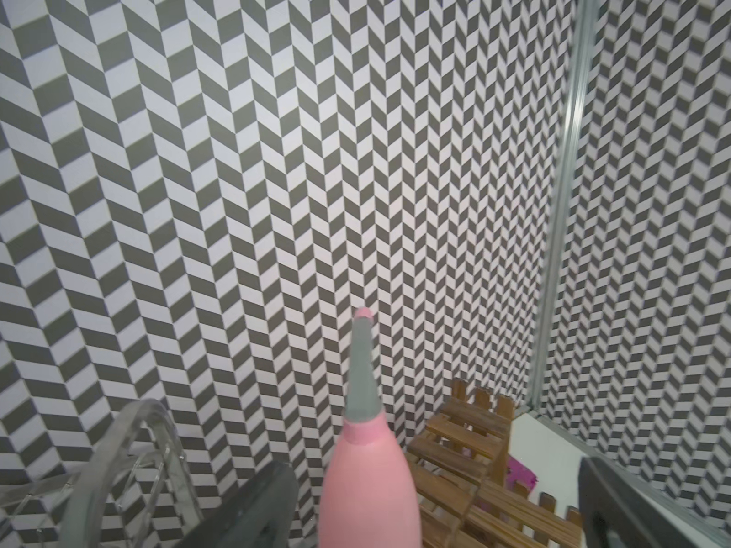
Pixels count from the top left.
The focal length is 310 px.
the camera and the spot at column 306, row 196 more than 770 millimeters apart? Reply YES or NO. NO
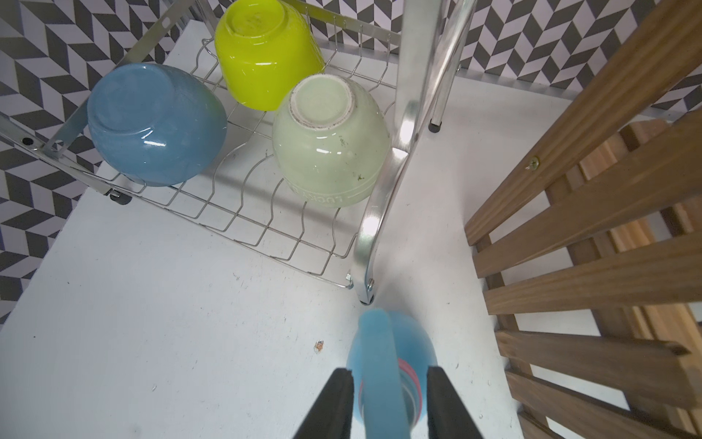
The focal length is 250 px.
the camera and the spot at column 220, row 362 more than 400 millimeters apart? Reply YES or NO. NO
